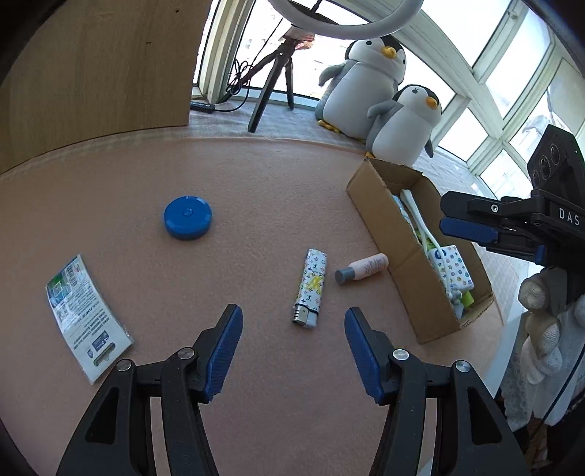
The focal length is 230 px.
If this photo were turned upside down, would the grey cap at pixel (x=344, y=275) show up to the left or right of the round blue tape measure at pixel (x=187, y=215)?
left
Supposing the image were spun a quarter turn twice, would the grey cap at pixel (x=344, y=275) lie to the left or right of the round blue tape measure at pixel (x=187, y=215)?
left
If y counts upward from the bottom of the image, does min(y of the round blue tape measure at pixel (x=187, y=215), y of the patterned lighter at pixel (x=305, y=311)) equal the y of the round blue tape measure at pixel (x=187, y=215)?
no
